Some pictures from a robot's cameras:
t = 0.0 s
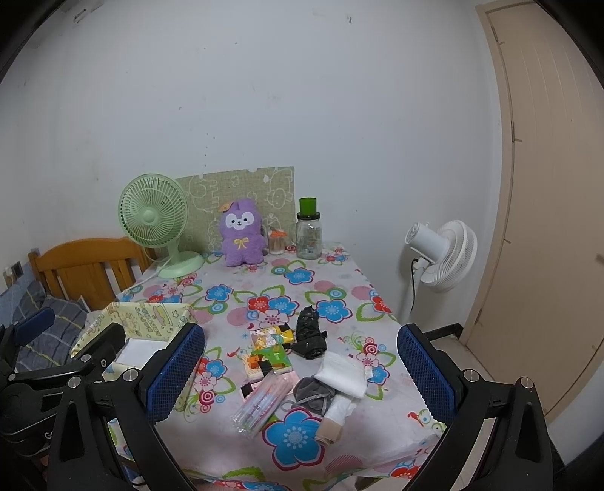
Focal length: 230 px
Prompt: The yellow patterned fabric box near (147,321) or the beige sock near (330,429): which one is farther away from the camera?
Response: My answer is the yellow patterned fabric box.

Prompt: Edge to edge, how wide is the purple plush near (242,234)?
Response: Best guess: 12.7cm.

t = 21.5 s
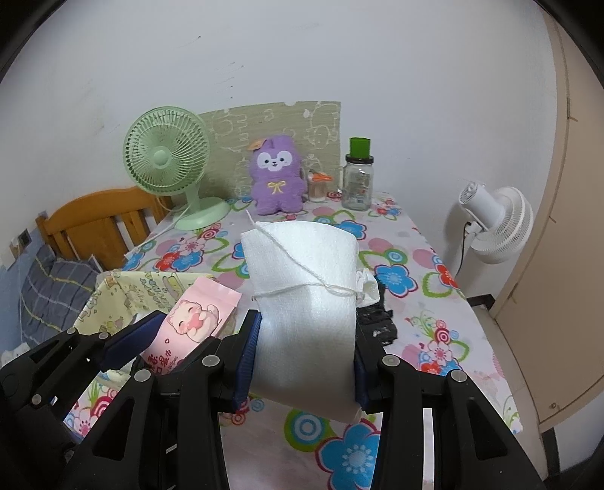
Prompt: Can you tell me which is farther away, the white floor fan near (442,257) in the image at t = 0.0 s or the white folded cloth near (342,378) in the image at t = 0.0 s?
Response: The more distant is the white floor fan.

